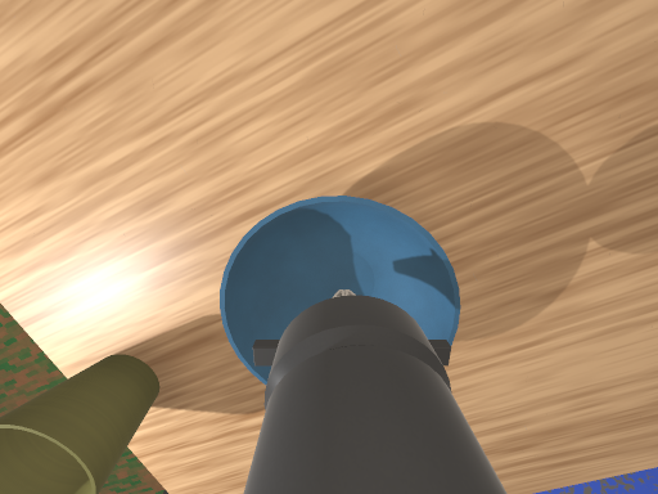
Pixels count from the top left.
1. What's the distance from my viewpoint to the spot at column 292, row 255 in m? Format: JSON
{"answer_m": 0.189}
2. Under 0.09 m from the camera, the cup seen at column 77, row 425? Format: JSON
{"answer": false}
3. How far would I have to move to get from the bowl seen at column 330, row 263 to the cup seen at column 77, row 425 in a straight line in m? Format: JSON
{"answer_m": 0.204}
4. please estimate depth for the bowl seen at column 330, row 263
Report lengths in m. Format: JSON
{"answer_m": 0.193}
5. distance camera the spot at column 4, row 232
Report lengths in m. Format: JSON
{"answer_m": 0.207}
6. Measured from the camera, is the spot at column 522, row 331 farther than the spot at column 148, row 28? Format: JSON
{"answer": true}
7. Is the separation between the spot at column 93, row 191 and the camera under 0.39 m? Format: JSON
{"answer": true}
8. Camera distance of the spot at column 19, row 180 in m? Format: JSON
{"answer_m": 0.193}
